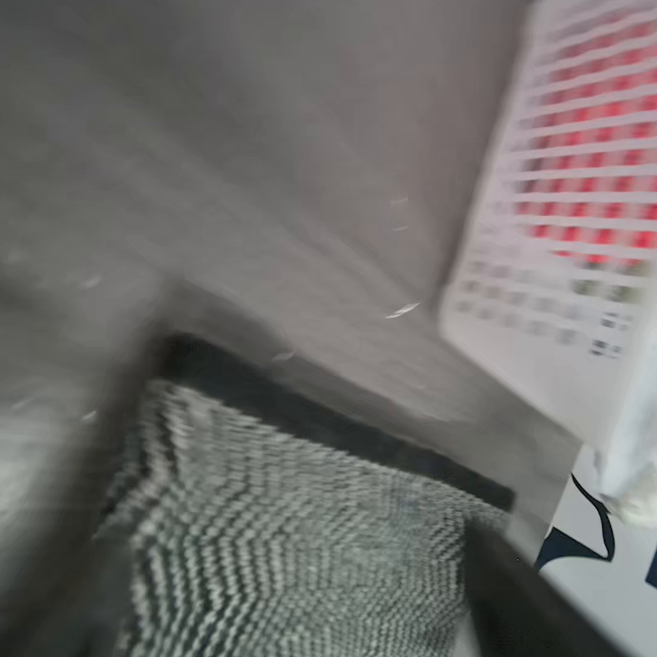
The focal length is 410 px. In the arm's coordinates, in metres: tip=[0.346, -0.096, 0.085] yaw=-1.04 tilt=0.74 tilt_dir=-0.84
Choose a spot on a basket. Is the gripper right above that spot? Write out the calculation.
Basket: at (518, 359)
Spot straight below the gripper: (165, 432)
Gap right in the image ≈ 0.156 m
Gap up in the image ≈ -0.003 m
Image right, in the arm's axes = (cos(yaw), sin(yaw)) = (cos(-1.04), sin(-1.04)) = (0.506, -0.862)
Image up, in the arm's axes = (-sin(yaw), cos(yaw)) = (0.862, 0.506)
Move = gap right × image right + gap up × image up = 0.156 × (0.506, -0.862) + (-0.003) × (0.862, 0.506) = (0.076, -0.136) m
New position = tip + move = (0.346, -0.096) + (0.076, -0.136) = (0.422, -0.232) m
Distance to move = √(0.076² + (-0.136)²) = 0.156 m
Lined up (within 0.02 m)? 0.156 ≥ 0.02, so no
